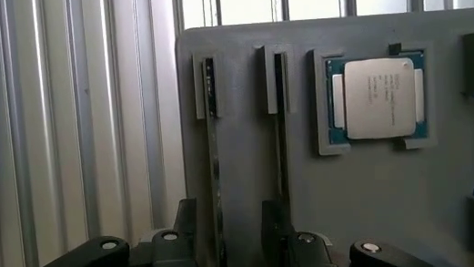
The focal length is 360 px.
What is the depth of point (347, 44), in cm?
20.1
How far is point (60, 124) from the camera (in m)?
0.213
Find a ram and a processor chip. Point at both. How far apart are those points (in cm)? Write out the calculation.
Ram: at (216, 160), depth ≈ 20.3 cm
Processor chip: at (378, 98), depth ≈ 18.8 cm
Offset across the image ≈ 9.1 cm
Depth offset = 20.3 - 18.8 = 1.5 cm
Total distance = sqrt(offset across the image^2 + depth offset^2) = sqrt(9.1^2 + 1.5^2) = 9.2 cm
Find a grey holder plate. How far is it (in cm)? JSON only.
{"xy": [382, 197], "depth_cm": 20.5}
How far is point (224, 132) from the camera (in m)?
0.205
